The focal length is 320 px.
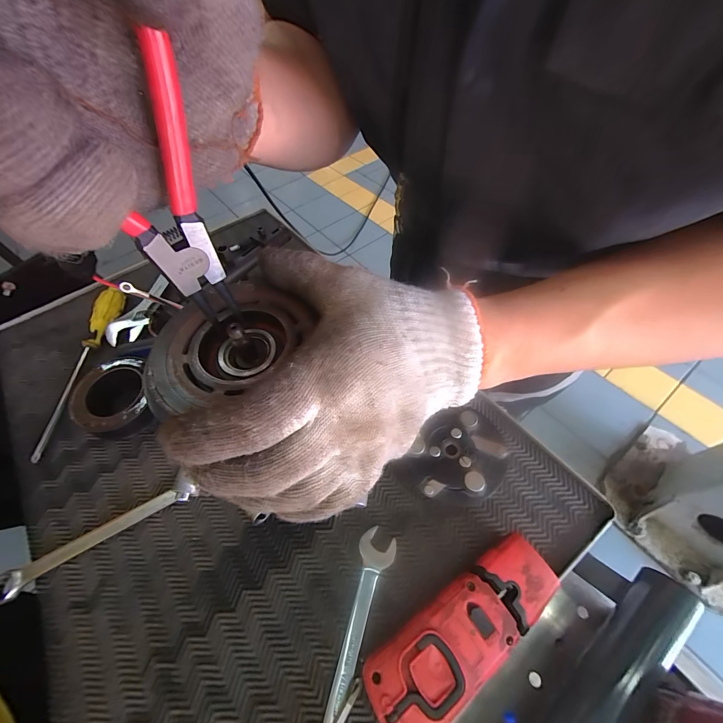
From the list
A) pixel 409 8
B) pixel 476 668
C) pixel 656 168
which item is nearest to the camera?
pixel 656 168

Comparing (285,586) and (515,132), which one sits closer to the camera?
(515,132)

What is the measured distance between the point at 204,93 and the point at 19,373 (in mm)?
486

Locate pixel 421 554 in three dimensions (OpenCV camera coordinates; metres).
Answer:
(0.054, 0.173, 0.287)

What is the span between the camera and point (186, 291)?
15.9 centimetres

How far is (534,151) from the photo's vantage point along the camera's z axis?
180 millimetres

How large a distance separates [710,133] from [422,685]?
1.091ft

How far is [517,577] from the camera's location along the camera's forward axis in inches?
9.84

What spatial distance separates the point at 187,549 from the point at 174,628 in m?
0.06

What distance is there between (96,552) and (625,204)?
0.48 metres

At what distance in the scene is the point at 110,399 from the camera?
1.233ft

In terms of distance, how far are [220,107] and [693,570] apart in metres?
1.45

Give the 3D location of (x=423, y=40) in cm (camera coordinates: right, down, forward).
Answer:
(3.3, -17.2, 17.1)

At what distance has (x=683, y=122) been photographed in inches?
4.81

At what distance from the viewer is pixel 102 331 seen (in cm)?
44.0

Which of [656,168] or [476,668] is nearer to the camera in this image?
[656,168]

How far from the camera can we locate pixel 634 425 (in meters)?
1.18

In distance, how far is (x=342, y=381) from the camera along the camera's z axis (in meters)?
0.14

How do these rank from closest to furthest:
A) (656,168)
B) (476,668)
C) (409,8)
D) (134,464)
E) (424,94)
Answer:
1. (656,168)
2. (409,8)
3. (424,94)
4. (476,668)
5. (134,464)

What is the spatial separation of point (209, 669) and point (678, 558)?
1299 millimetres

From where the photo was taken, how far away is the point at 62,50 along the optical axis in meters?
0.10

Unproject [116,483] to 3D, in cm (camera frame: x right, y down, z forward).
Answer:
(-25.9, 12.9, 33.8)

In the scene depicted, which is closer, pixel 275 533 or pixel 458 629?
pixel 458 629
